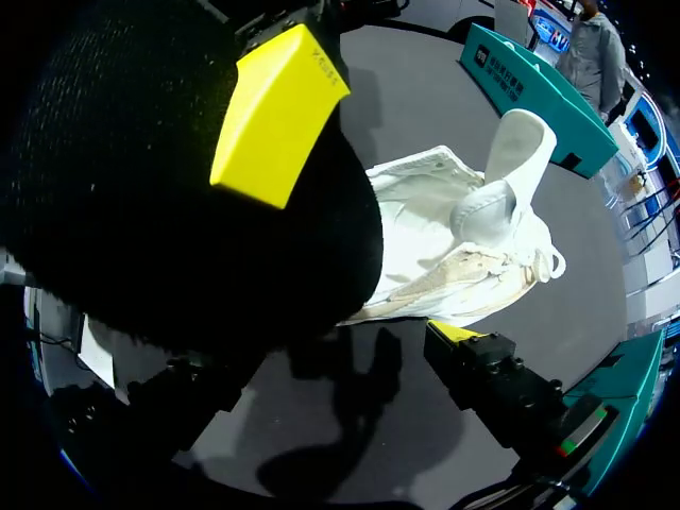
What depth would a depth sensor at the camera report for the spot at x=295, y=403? It's about 15.9 cm away.
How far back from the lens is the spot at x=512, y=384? Depth: 4.5 cm.
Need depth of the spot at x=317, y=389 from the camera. 16.5 cm from the camera.
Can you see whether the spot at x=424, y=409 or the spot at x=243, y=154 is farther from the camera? Probably the spot at x=424, y=409.
